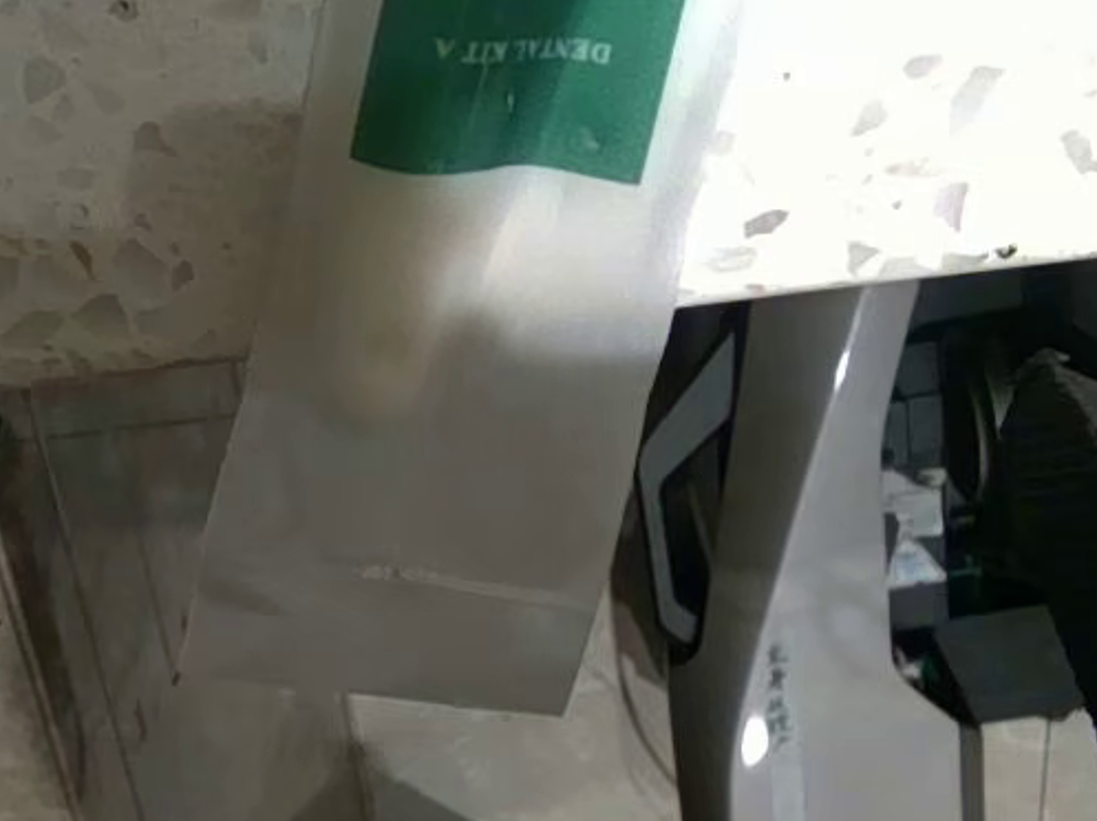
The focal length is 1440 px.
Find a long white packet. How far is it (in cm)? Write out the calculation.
Position in the image: (526, 40)
Opposite edges: (302, 129), (684, 212)
Apparent size = sqrt((684 - 302)^2 + (212 - 129)^2) = 391 px
Actual size ≈ 3.5 cm
Distance = focal length * actual size / apparent size = 1440 * 3.5 / 391 = 12.9 cm
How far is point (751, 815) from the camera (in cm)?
90.0
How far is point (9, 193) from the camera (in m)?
0.135
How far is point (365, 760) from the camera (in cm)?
125.6
